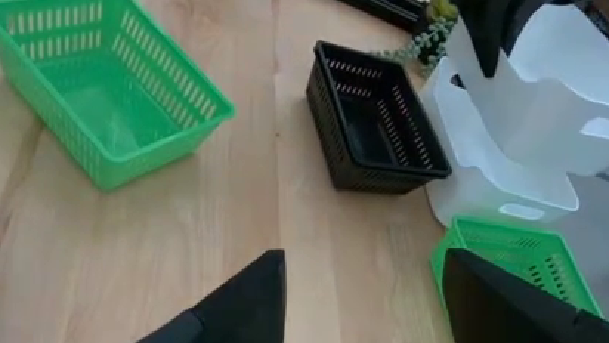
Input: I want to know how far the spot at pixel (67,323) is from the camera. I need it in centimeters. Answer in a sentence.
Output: The camera is separated from the spot at pixel (67,323) by 27.3 cm.
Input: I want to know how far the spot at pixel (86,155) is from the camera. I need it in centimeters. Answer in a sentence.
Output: The camera is separated from the spot at pixel (86,155) by 31.3 cm.
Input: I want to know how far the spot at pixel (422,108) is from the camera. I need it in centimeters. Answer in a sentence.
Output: The camera is separated from the spot at pixel (422,108) by 48.6 cm.
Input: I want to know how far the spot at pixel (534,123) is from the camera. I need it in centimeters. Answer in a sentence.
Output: The camera is separated from the spot at pixel (534,123) by 38.9 cm.
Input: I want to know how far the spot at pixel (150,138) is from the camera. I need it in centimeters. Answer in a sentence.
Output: The camera is separated from the spot at pixel (150,138) by 38.0 cm.
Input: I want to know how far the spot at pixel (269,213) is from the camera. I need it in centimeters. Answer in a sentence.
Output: The camera is separated from the spot at pixel (269,213) by 38.9 cm.
